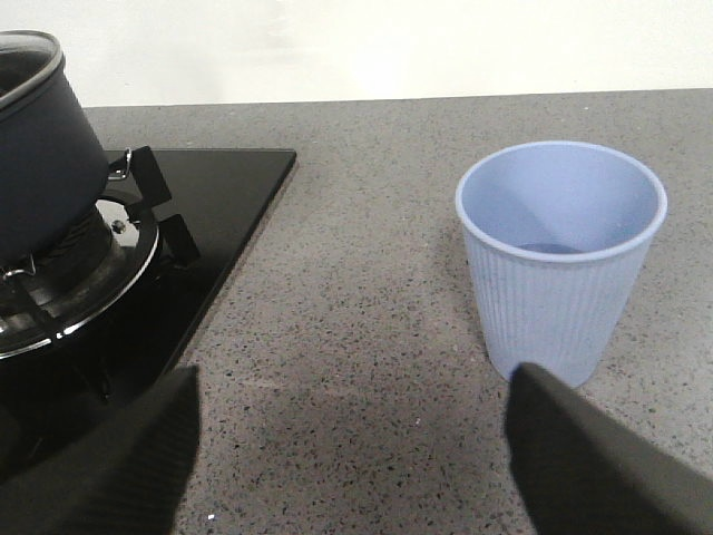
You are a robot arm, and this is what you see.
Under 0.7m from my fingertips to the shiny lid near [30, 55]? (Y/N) Y
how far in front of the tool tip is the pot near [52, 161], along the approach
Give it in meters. 0.222m from the fingertips.
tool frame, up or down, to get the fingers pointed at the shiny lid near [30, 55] Go up.
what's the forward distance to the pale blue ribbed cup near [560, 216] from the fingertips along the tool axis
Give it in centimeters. Approximately 16.4cm.
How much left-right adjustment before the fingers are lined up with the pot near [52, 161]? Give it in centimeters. Probably 17.6cm left.
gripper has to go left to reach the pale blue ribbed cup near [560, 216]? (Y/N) N
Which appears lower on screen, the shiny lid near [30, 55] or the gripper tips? The gripper tips are lower in the picture.
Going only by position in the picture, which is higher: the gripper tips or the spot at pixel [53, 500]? In the picture, the gripper tips appear higher than the spot at pixel [53, 500].
